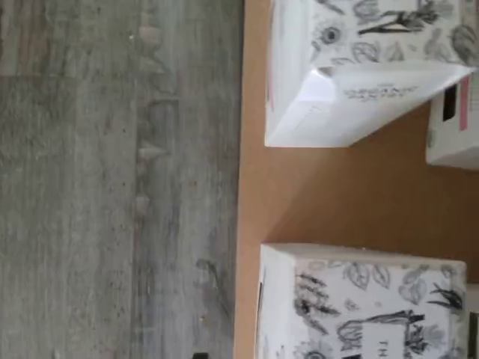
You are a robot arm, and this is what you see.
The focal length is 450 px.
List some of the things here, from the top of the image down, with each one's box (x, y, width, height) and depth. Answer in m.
white floral box: [265, 0, 214, 147]; 0.171 m
white floral box: [426, 73, 53, 97]; 0.310 m
white floral box: [256, 244, 212, 115]; 0.160 m

